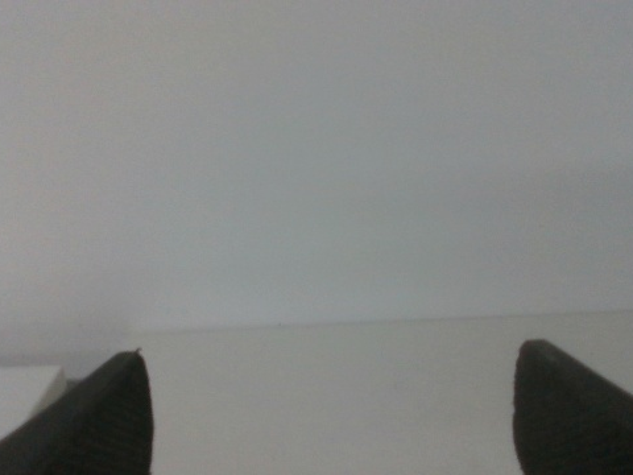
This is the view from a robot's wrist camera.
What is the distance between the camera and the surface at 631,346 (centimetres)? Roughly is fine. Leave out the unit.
61
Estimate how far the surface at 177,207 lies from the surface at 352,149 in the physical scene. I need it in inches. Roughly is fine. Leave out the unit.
8
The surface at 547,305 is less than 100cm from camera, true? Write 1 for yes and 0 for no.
1
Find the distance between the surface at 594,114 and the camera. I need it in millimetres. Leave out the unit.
596
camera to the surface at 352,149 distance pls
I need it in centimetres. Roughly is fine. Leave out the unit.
62
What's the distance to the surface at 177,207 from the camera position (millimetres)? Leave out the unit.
640
